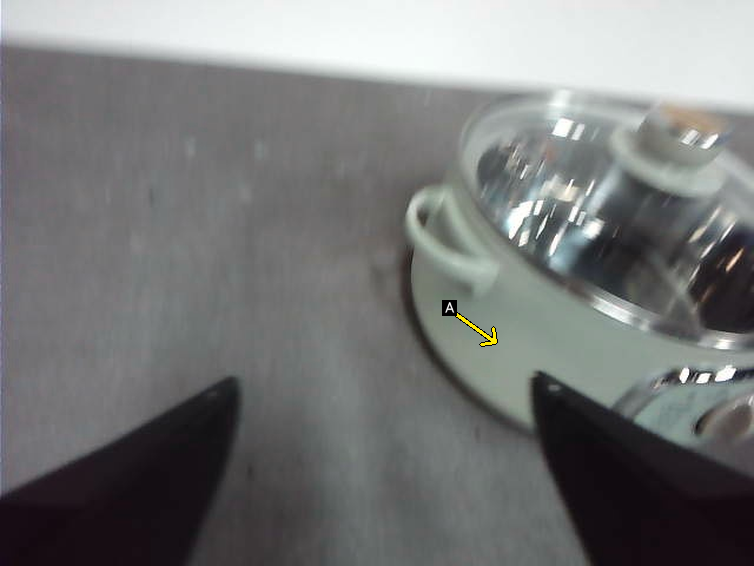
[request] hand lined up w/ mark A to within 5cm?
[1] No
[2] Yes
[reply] [1] No
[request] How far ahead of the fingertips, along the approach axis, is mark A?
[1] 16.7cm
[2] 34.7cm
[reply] [1] 16.7cm
